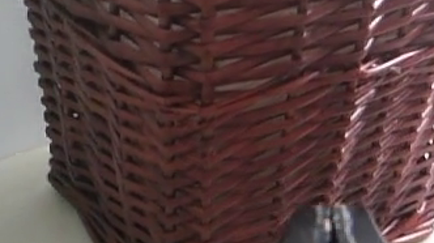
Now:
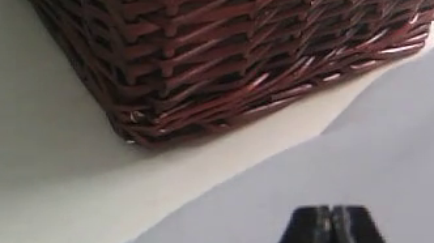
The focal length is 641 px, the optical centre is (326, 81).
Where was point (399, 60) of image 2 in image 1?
out of view
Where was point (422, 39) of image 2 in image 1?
[431, 224]
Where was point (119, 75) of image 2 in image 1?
out of view
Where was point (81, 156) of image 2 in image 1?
out of view
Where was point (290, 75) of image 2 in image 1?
out of view
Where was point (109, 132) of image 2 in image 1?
out of view
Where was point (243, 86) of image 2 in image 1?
out of view
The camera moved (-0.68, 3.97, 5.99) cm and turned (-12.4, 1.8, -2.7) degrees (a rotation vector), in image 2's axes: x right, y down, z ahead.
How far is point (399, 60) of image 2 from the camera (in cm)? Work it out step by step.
Same point in image 1: out of view, so can't triangulate
Depth ≈ 52.1 cm
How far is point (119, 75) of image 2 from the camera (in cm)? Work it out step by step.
Same point in image 1: out of view, so can't triangulate
Depth ≈ 36.7 cm
